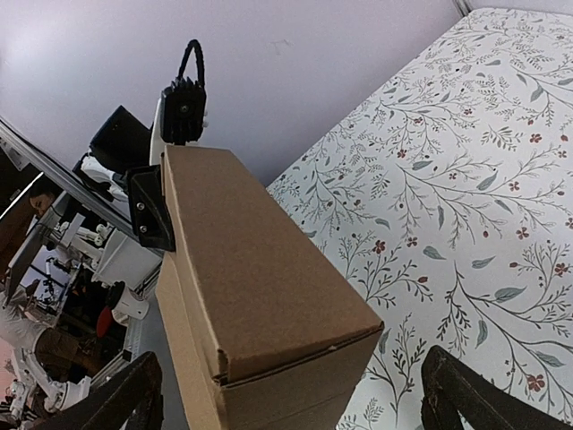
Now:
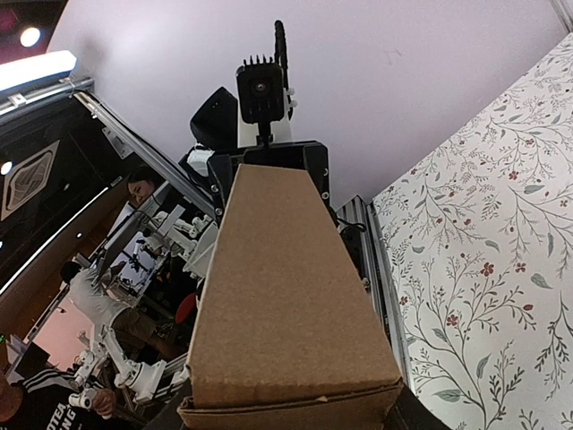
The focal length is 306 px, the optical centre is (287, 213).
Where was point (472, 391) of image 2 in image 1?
[377, 366]
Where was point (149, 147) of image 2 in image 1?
[45, 156]
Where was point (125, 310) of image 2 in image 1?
[46, 331]
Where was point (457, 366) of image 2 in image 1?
hidden
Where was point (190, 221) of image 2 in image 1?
[94, 229]
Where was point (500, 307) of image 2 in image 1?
[394, 282]
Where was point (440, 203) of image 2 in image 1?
[330, 187]
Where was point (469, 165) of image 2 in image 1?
[358, 147]
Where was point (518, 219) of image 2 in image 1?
[407, 195]
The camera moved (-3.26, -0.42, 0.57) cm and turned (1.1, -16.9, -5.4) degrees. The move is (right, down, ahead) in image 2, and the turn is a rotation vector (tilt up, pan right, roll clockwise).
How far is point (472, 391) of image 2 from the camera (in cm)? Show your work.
In image 1: (377, 366)
Lens distortion: too large to triangulate
Depth ≈ 23.2 cm
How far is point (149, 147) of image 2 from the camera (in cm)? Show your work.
In image 1: (45, 156)
Lens distortion: too large to triangulate
Depth ≈ 71.9 cm
